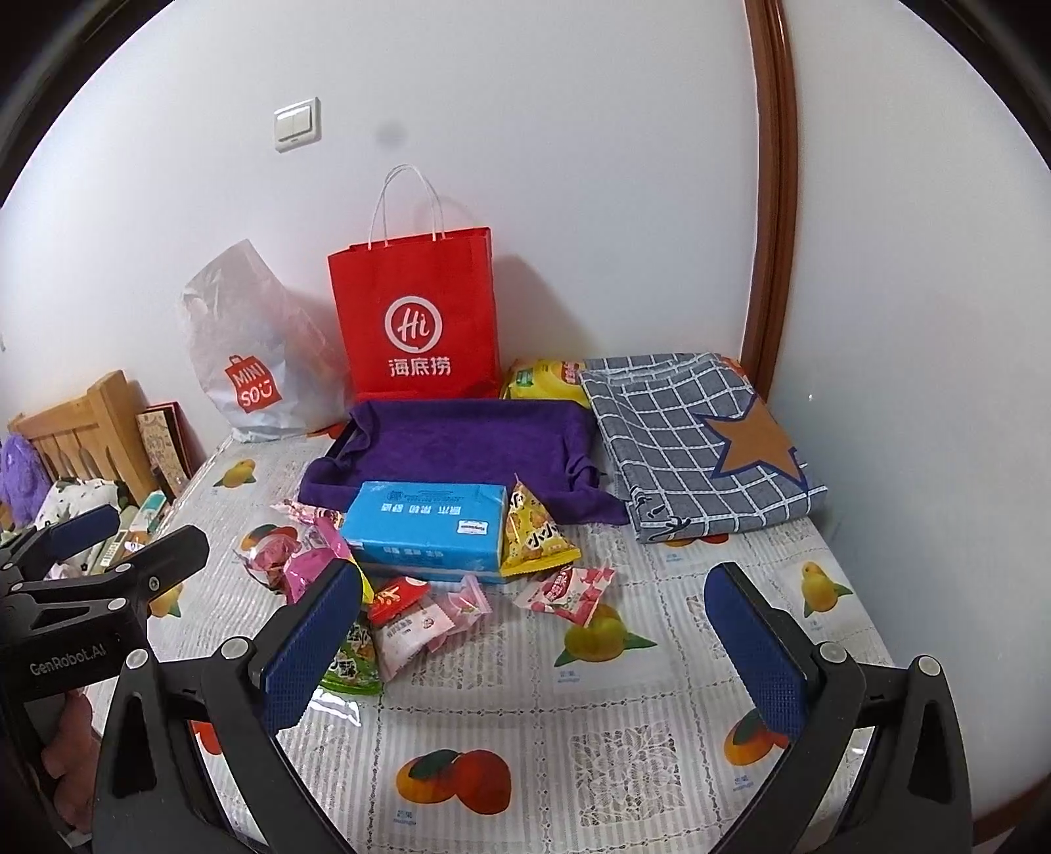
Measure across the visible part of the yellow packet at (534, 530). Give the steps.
Physical size ~ 5.4 cm
Edges: (504, 555), (551, 517)
Size in pixels = sqrt((551 - 504)**2 + (555 - 517)**2) = 60 px
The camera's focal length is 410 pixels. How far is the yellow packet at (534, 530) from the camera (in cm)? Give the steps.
Depth = focal length * physical size / size in pixels = 410 * 5.4 / 60 = 36.9 cm
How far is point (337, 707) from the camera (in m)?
0.248
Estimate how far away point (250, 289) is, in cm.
42.6
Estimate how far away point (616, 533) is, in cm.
41.6
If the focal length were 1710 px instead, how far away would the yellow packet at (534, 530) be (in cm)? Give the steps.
Depth = focal length * physical size / size in pixels = 1710 * 5.4 / 60 = 153.9 cm
